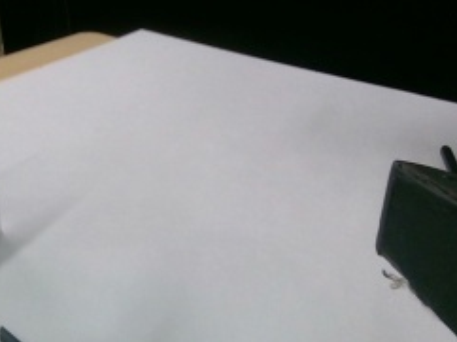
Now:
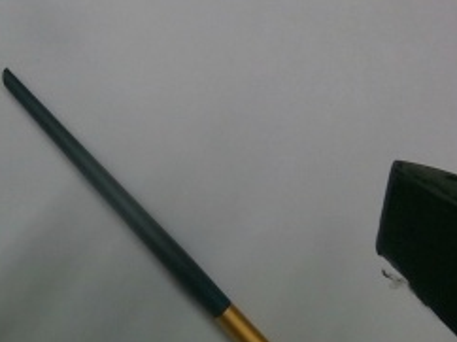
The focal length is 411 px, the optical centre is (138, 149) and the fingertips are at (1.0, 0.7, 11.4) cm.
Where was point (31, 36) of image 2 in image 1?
[21, 298]
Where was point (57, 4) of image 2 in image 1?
[41, 271]
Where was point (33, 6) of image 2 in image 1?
[22, 275]
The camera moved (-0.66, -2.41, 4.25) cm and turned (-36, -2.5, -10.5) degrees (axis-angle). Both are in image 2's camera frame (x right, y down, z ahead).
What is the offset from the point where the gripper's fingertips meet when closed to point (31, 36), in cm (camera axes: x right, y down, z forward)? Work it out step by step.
Same point in image 1: (21, 298)
Lens distortion: small
Corrected for the turn = (21, 298) rotated by (36, 2.5, 10.5) degrees = (41, 10)
Shift in y = 10 − 36 = -26 px
Pixels from centre = 10 − 149 = -139 px
Depth = (focal length × move down − pixels from centre × move ahead) ÷ shift = (411 × (-2.41) − (-139) × 4.25) ÷ (-26) = (-990.51 − (-590.75)) ÷ (-26) = -399.76 ÷ (-26) = 15.4 cm
Right of the camera = (x − centre x) × depth ÷ focal length = (31 − 138) × 15.4 ÷ 411 = -4.0 cm
Down from the camera = (y − centre y) × depth ÷ focal length = (36 − 149) × 15.4 ÷ 411 = -4.2 cm
From the fingertips = (right, down, depth) − fingertips = (-4.0, -4.2, 15.4) − (1.0, 0.7, 11.4) = (-5.0, -4.9, 4.0) cm
If I closed now, would that point be between the fingertips? no
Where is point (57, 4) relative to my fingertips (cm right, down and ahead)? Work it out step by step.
Same point in image 1: (41, 271)
Lens distortion: small
Corrected for the turn = (41, 271) rotated by (36, 2.5, 10.5) degrees = (61, -14)
Shift in y = -14 − 4 = -18 px
Pixels from centre = -14 − 149 = -163 px
Depth = (focal length × move down − pixels from centre × move ahead) ÷ shift = (411 × (-2.41) − (-163) × 4.25) ÷ (-18) = (-990.51 − (-692.75)) ÷ (-18) = -297.76 ÷ (-18) = 16.5 cm
Right of the camera = (x − centre x) × depth ÷ focal length = (57 − 138) × 16.5 ÷ 411 = -3.3 cm
Down from the camera = (y − centre y) × depth ÷ focal length = (4 − 149) × 16.5 ÷ 411 = -5.8 cm
From the fingertips = (right, down, depth) − fingertips = (-3.3, -5.8, 16.5) − (1.0, 0.7, 11.4) = (-4.3, -6.5, 5.1) cm
If I closed now, would that point be between the fingertips? no
